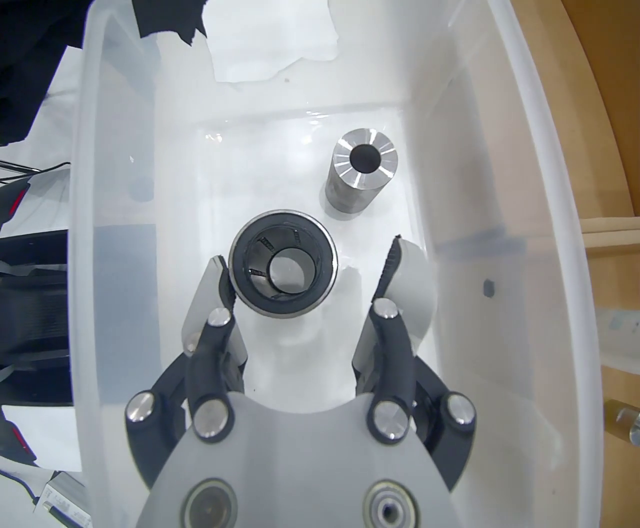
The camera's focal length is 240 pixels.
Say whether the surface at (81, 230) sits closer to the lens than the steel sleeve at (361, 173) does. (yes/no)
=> Yes.
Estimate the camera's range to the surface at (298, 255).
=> Estimated at 18.0 centimetres.
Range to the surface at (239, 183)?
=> Its depth is about 18.7 centimetres.
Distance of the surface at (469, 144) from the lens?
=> Roughly 13.0 centimetres.
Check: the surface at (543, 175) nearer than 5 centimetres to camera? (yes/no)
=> No.
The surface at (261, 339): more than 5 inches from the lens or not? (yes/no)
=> Yes.
